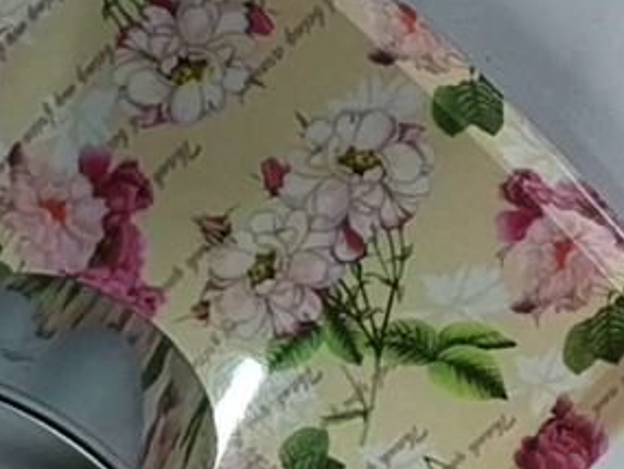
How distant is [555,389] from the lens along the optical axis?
8.34 inches

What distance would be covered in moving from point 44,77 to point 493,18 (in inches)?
4.93

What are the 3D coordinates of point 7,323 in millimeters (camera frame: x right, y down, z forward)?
(-41, 13, 97)

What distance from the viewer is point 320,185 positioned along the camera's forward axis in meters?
0.201

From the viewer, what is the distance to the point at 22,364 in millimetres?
89

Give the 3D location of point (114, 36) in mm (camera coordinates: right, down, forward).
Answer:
(-53, -53, 194)

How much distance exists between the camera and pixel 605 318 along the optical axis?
0.209 m

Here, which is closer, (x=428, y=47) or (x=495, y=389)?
(x=428, y=47)

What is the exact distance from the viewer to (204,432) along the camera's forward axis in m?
0.113

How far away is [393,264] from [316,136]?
40 millimetres

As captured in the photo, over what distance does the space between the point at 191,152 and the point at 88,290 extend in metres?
0.093

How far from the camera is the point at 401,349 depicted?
208 mm

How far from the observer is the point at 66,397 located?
0.087m

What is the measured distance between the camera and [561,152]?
0.204 m

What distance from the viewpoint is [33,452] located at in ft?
0.372

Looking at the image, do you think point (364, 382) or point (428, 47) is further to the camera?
point (364, 382)

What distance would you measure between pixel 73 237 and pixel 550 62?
14.1 cm

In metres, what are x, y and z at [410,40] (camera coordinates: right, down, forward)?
(0.026, -0.049, 0.188)

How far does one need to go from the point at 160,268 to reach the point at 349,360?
57 mm

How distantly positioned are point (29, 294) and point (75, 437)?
30mm
